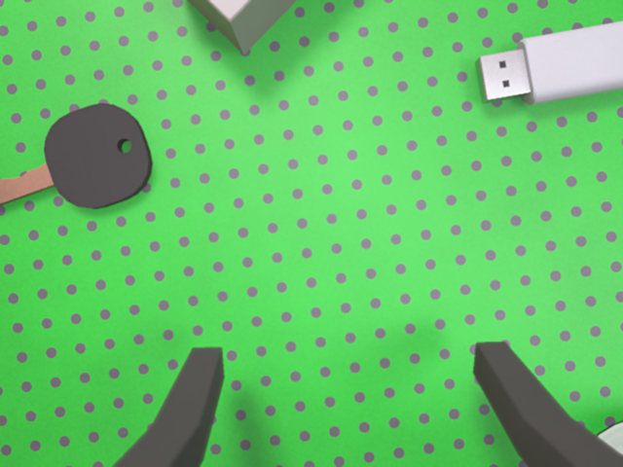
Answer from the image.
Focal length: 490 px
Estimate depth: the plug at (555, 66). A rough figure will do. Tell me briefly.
5 inches, roughly.

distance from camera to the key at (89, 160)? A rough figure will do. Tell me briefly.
5 inches from the camera.

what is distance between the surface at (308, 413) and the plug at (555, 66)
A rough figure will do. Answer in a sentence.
That's roughly 5 inches.

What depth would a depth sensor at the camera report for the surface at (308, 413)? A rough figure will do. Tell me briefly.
Estimated at 5 inches.

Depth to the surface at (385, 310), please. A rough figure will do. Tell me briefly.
Looks like 5 inches.

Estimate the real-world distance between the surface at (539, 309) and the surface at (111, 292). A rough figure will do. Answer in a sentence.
It's about 5 inches.

